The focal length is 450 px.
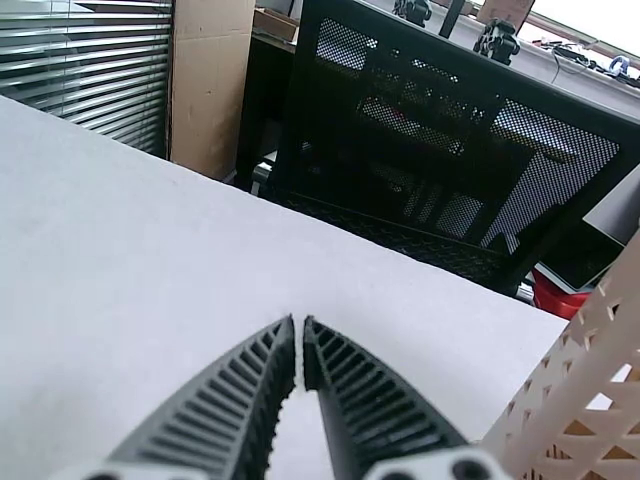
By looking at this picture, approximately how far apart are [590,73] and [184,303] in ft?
6.33

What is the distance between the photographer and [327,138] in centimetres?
62.0

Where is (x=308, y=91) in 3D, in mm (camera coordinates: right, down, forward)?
(-17, -198, 598)

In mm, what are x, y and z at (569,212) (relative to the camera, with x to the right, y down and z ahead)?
(328, -38, 600)

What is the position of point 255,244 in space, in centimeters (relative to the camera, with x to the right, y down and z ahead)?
(-5.2, 0.2, 35.6)

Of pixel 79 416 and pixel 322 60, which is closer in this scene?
pixel 79 416

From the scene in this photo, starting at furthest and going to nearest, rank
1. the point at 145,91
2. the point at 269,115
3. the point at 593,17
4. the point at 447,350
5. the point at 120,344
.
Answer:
the point at 593,17, the point at 269,115, the point at 145,91, the point at 447,350, the point at 120,344

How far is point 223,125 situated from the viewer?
1.20 m

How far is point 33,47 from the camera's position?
1.928 ft

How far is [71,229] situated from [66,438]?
153 millimetres

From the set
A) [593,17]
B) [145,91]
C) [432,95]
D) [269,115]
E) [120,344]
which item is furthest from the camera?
[593,17]

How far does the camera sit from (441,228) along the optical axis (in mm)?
658

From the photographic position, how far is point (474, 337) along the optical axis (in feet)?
1.17

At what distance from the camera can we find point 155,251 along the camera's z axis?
310 mm

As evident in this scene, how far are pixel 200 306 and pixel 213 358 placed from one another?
0.135 feet

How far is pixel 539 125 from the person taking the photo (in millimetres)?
507

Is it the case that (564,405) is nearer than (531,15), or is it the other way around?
(564,405)

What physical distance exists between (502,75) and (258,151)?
986mm

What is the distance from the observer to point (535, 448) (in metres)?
0.19

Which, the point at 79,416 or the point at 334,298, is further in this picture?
the point at 334,298

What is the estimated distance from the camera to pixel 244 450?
89 millimetres

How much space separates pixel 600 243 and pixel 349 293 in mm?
1214

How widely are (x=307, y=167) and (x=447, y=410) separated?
44.9cm
